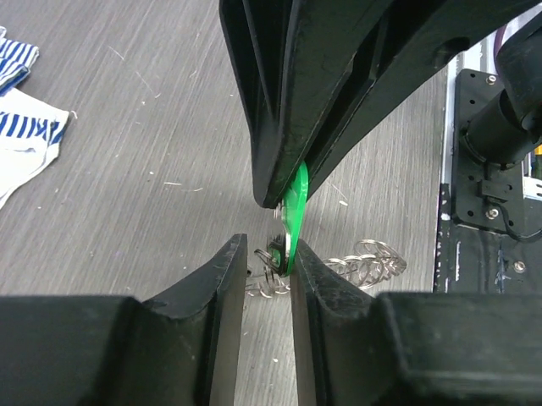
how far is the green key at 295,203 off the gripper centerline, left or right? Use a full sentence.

Laterally, the green key at 295,203 lies away from the gripper tips by 1.1 centimetres right.

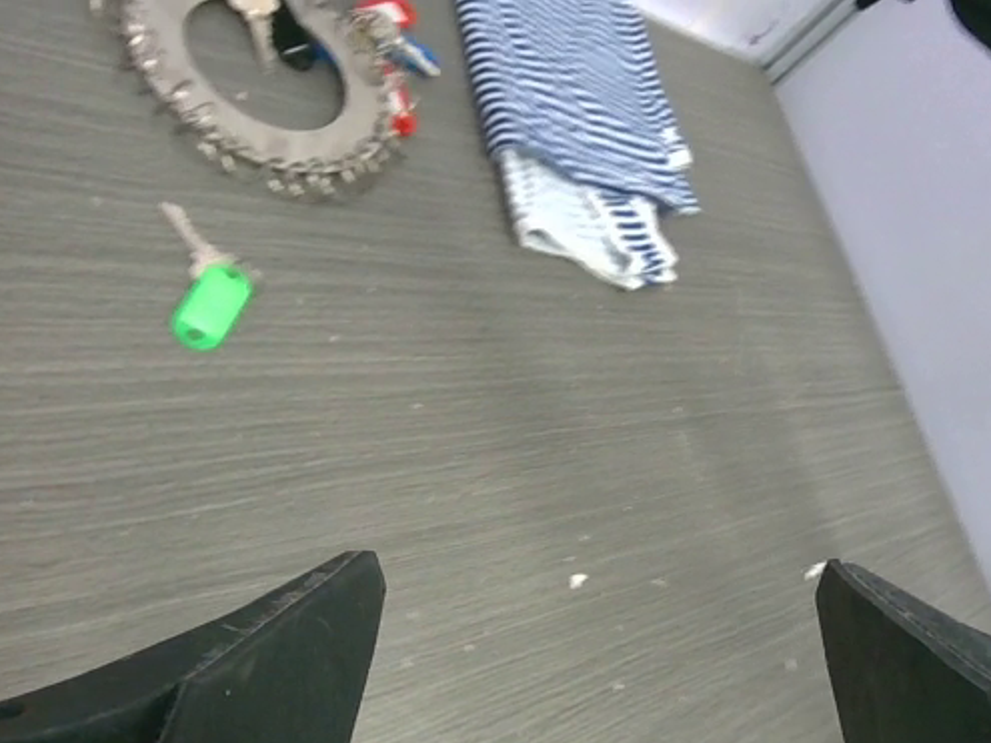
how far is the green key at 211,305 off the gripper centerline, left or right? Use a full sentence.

Laterally, the green key at 211,305 lies away from the gripper tips by 18.4 centimetres left.

